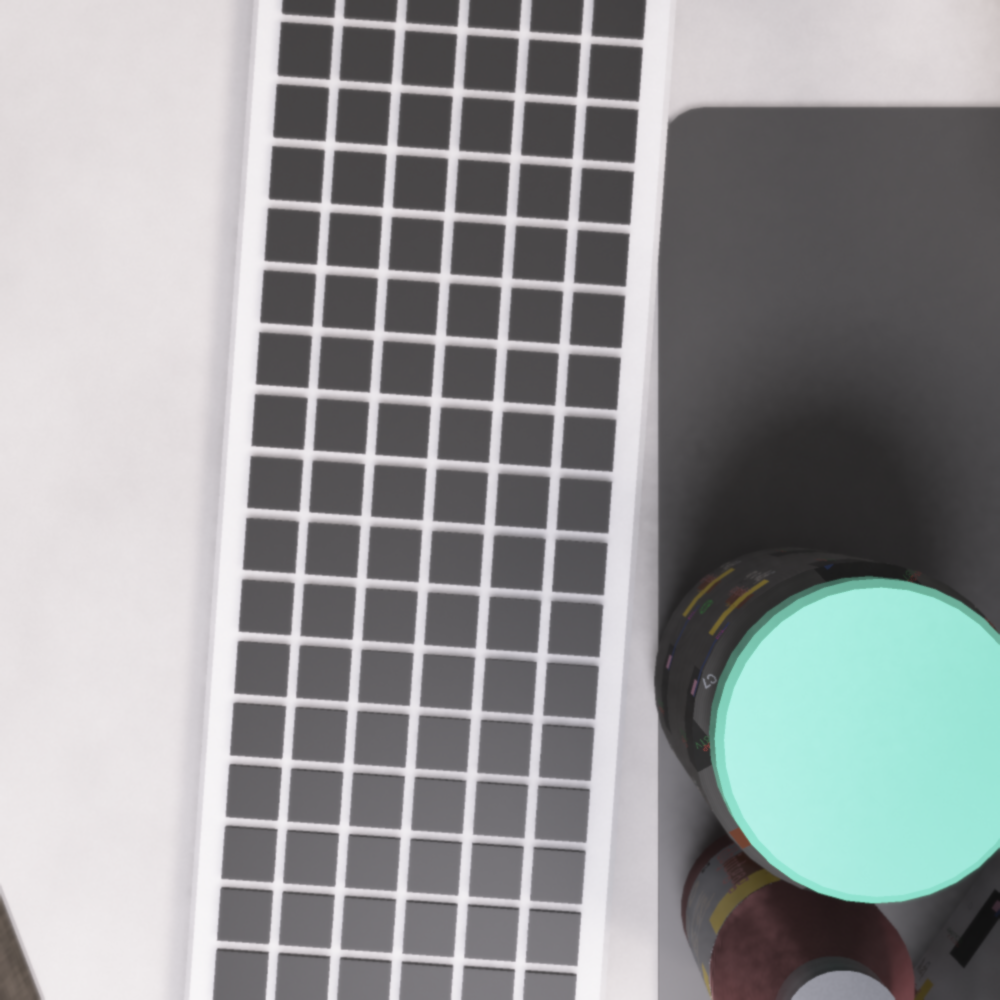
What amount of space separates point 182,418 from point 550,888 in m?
0.186

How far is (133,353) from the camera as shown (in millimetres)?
546

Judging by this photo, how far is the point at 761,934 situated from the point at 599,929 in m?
0.093

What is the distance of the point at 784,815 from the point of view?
41.1 centimetres

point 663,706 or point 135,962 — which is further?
point 135,962

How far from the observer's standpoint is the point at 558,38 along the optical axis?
531 millimetres

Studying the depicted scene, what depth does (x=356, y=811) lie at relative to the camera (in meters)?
0.529

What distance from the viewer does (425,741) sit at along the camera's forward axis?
52.9cm

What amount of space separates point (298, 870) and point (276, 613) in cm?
7.9

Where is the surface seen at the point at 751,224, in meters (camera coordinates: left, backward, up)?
(-0.079, -0.543, 0.087)

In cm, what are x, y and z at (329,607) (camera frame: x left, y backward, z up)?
(5.2, -52.9, -3.3)

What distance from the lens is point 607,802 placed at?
53.2 cm

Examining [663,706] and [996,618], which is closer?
[663,706]

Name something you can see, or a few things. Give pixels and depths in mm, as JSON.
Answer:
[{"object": "jar", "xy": [838, 720], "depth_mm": 410}]

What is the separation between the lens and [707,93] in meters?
0.545

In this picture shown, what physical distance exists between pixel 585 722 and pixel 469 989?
8.9 centimetres

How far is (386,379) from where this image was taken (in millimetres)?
529
